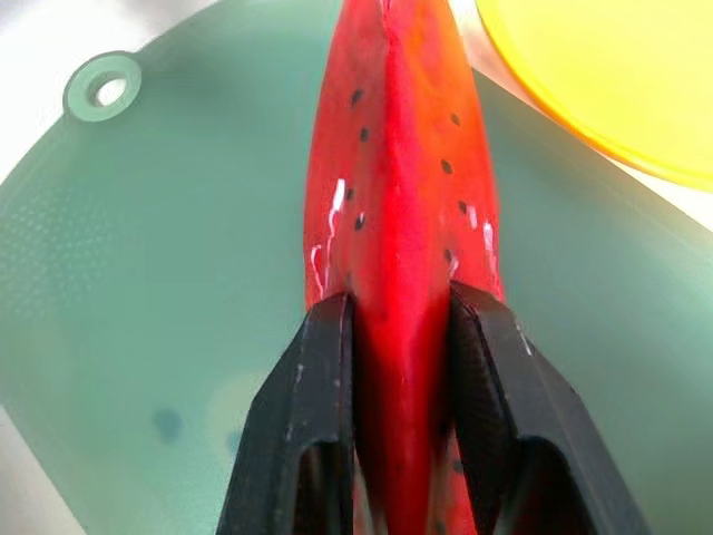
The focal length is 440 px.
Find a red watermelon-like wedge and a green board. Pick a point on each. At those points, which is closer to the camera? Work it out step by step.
Red watermelon-like wedge: pixel (402, 205), depth ≈ 7.4 cm
Green board: pixel (152, 217), depth ≈ 18.3 cm
Comparison: 7.4 < 18.3
Closer: red watermelon-like wedge
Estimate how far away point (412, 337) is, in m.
0.07
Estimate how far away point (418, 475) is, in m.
0.07
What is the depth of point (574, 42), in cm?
19.5
